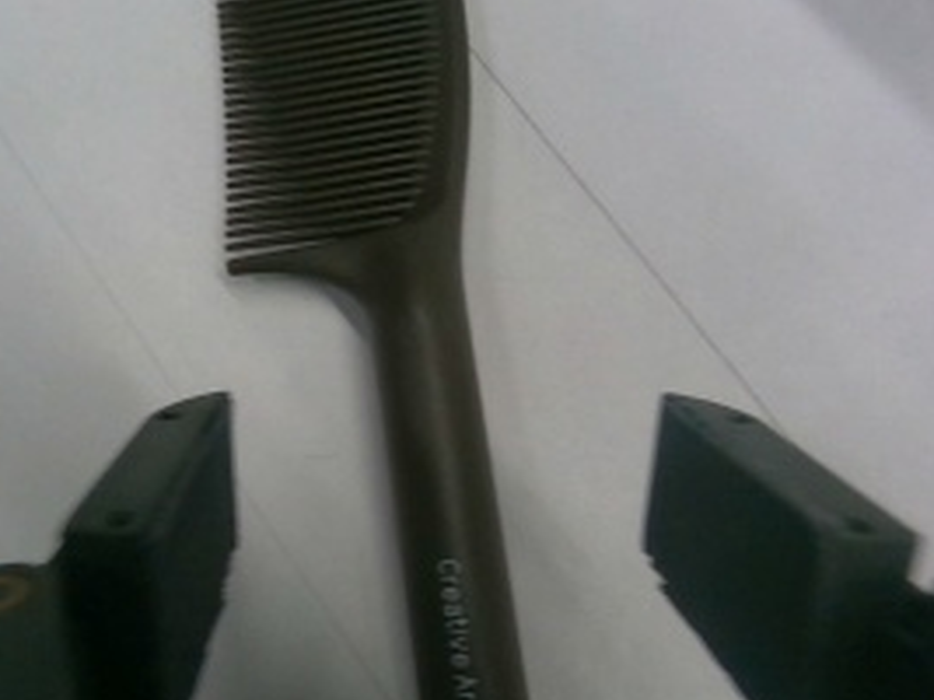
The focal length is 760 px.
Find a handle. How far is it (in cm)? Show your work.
Location: (470, 666)
Edge pixels: (403, 559), (500, 544)
Span in pixels = √((500 − 403)² + (559 − 544)²) = 98 px
Physical span ≈ 1.7 cm
Distance = focal length × physical span ÷ span in pixels = 760 × 1.7 ÷ 98 = 13.2 cm
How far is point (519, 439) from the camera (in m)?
0.150
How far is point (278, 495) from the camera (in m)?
0.148
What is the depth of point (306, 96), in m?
0.158
